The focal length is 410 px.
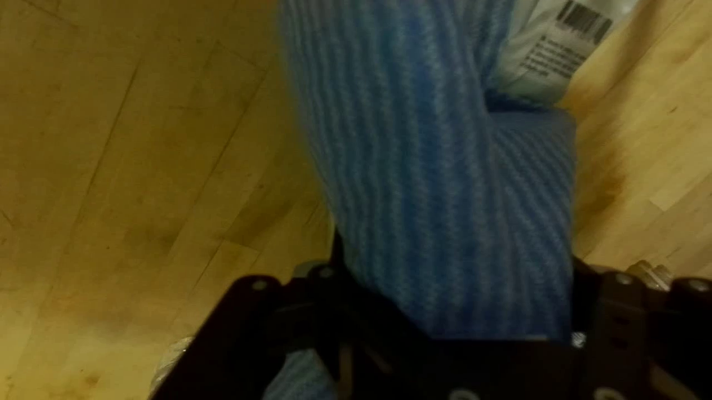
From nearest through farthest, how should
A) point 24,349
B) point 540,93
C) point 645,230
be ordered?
point 540,93
point 24,349
point 645,230

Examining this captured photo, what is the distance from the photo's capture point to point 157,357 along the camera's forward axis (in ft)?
0.917

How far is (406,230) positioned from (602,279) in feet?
0.198

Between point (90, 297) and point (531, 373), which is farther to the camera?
point (90, 297)

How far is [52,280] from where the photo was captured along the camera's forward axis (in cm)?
22.7

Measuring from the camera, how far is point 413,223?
110mm

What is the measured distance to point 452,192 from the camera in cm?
10.9

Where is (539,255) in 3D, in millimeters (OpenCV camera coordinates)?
(57, 17, 130)

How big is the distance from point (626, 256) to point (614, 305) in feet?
0.827

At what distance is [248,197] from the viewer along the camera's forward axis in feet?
0.720

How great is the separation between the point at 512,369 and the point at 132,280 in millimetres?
223

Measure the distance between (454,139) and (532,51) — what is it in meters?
0.068

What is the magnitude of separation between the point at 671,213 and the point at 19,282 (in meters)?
0.414

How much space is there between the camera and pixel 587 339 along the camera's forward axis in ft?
0.288

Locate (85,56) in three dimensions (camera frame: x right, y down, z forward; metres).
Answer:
(-0.112, -0.060, 0.167)

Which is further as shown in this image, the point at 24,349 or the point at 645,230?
the point at 645,230

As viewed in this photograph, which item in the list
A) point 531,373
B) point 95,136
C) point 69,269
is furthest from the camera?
point 69,269

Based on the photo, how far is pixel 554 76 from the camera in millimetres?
158

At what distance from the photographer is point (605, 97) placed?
22.5 centimetres

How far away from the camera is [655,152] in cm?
25.5

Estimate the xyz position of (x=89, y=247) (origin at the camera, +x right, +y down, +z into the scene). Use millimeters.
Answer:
(-144, 25, 219)

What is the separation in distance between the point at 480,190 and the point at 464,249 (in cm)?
1.6

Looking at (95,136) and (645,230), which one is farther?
(645,230)
